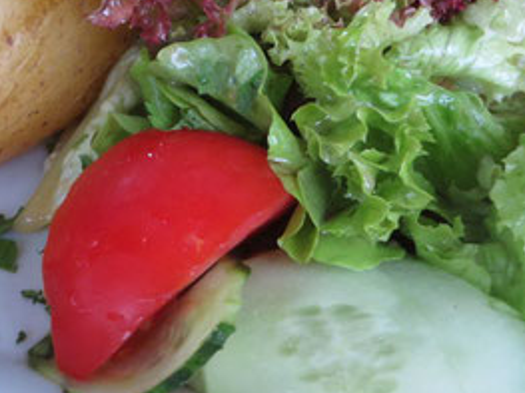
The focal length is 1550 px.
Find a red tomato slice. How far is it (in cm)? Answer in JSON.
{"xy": [148, 234], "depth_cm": 28.7}
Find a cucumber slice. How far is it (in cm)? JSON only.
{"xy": [160, 346], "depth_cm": 28.5}
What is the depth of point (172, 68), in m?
0.32
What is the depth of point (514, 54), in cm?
32.2
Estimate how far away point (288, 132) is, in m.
0.31
